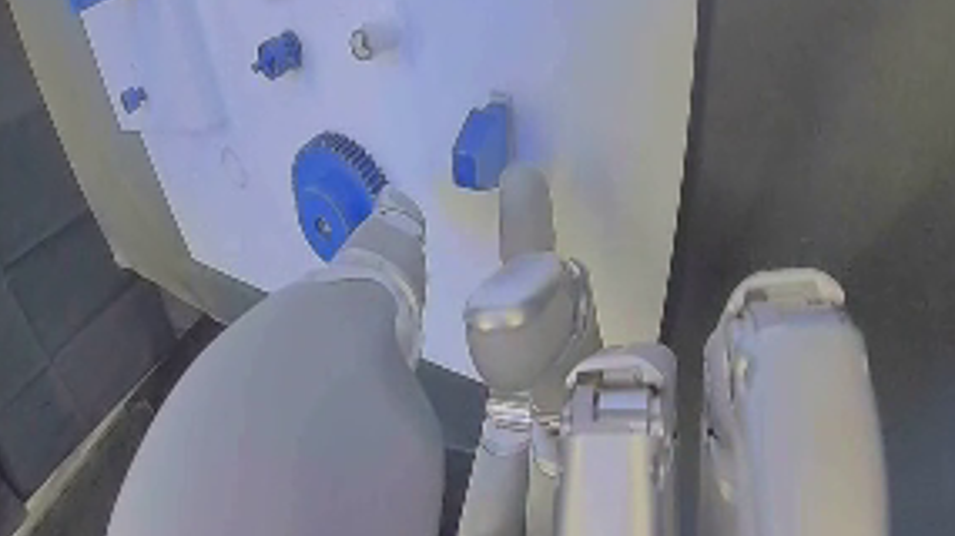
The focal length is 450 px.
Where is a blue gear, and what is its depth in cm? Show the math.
Position in the image: (336, 182)
Edge pixels: (300, 223), (363, 148)
Size in the image = sqrt((363 - 300)^2 + (223 - 148)^2) = 98 px
Real size ≈ 4.4 cm
Distance = focal length * real size / size in the image = 450 * 4.4 / 98 = 20.2 cm
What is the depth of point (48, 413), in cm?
97.6
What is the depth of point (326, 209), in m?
0.193
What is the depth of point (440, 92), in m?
0.152
